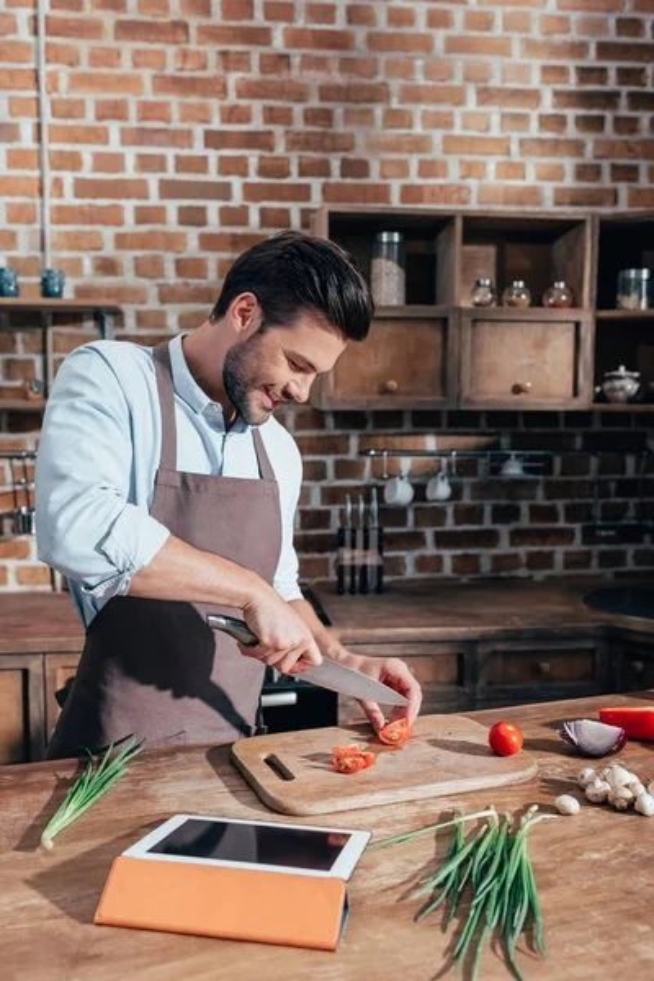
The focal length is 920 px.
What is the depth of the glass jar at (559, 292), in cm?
317.8
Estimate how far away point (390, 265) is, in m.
3.143
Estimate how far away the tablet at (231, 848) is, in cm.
114.6
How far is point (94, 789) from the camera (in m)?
1.365
